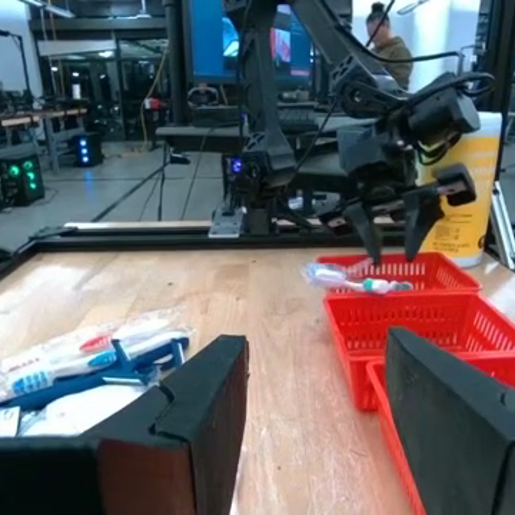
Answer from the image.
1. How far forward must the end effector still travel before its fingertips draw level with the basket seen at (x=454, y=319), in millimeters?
315 mm from the fingertips.
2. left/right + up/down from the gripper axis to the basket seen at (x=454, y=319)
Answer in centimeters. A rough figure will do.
Move 17 cm to the right and 15 cm down.
